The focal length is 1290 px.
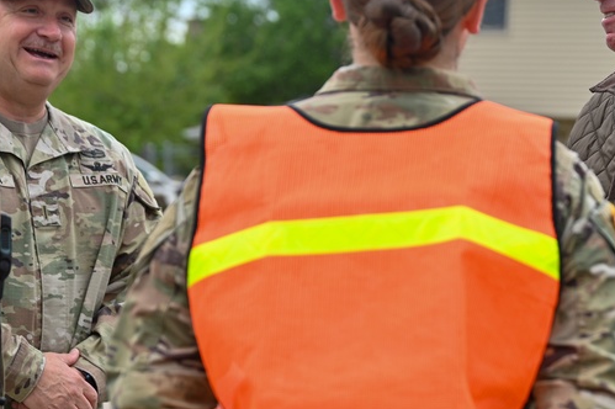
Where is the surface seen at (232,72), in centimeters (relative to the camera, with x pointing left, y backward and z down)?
(217, -3755, -384)

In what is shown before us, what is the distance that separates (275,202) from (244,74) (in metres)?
36.0

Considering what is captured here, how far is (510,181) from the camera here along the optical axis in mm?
2061

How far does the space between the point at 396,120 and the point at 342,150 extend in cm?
11

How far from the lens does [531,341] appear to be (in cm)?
206

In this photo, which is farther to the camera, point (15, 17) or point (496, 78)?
point (496, 78)

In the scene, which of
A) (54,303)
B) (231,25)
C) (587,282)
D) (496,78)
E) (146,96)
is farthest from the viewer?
(231,25)

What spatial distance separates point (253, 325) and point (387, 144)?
362mm

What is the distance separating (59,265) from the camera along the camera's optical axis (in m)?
3.78

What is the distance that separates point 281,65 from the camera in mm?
37619

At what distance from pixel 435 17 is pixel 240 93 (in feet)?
120

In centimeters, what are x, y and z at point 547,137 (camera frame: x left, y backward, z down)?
(-40, -210, -11)

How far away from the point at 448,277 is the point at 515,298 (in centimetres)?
13

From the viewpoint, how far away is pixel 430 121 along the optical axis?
210cm

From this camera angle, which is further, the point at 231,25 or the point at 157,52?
the point at 231,25

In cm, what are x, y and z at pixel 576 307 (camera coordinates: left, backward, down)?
(-44, -209, 17)

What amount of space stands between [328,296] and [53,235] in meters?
1.92

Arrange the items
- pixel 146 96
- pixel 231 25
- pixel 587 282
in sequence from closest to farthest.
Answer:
pixel 587 282 < pixel 146 96 < pixel 231 25

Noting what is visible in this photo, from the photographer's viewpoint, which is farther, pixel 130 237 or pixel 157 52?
pixel 157 52

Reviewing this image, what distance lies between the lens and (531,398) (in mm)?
2120

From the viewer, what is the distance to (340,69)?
2306 millimetres

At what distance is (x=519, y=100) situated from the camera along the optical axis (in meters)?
23.6

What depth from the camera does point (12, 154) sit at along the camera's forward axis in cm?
378
